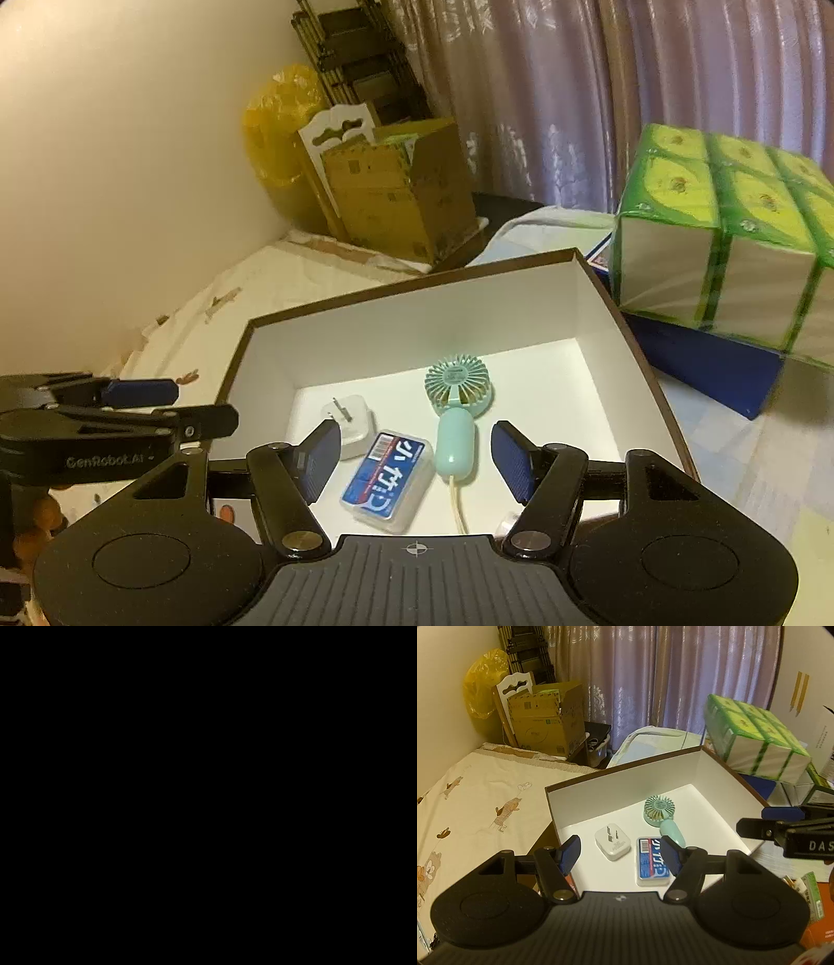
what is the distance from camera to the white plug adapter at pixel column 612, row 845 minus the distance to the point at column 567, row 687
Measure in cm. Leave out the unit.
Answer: -63.4
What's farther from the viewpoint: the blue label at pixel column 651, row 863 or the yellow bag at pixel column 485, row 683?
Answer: yellow bag
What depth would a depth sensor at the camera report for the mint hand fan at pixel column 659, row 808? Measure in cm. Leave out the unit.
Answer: 38.1
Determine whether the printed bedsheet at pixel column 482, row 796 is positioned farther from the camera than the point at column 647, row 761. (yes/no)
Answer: yes
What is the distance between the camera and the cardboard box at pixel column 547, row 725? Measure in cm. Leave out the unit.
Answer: 99.6
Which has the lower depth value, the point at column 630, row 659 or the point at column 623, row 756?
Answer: point at column 623, row 756
